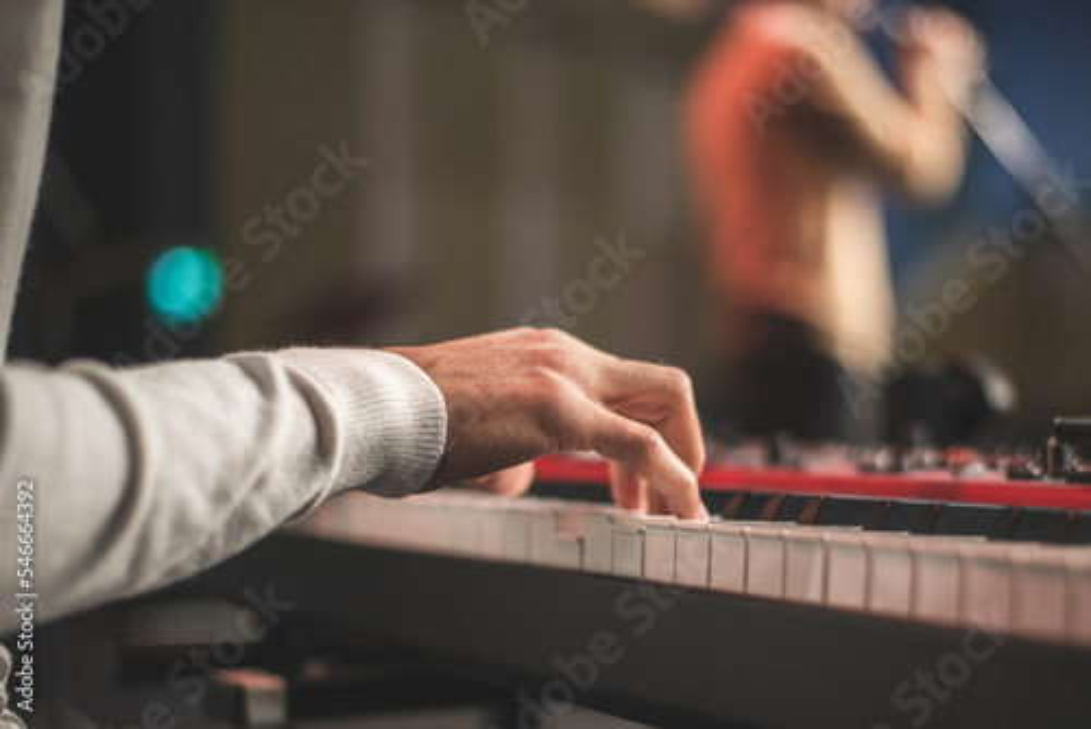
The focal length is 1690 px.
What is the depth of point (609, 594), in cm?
76.3
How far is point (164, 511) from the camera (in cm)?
63.6
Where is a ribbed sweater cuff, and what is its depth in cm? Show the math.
Position in the image: (378, 417)
Opposite edges: (337, 350), (422, 485)
Size in the image = √((422 − 337)² + (485 − 350)²) = 160 px
Real size ≈ 6.9 cm
Distance = focal length × real size / size in the image = 1690 × 6.9 / 160 = 72.9 cm
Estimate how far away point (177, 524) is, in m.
0.643
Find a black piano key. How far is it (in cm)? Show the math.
Position in the image: (836, 511)
Opposite edges: (799, 514), (880, 503)
Size in the image = √((880 − 799)² + (514 − 503)²) = 82 px
Real size ≈ 3.8 cm
Distance = focal length × real size / size in the image = 1690 × 3.8 / 82 = 78.3 cm
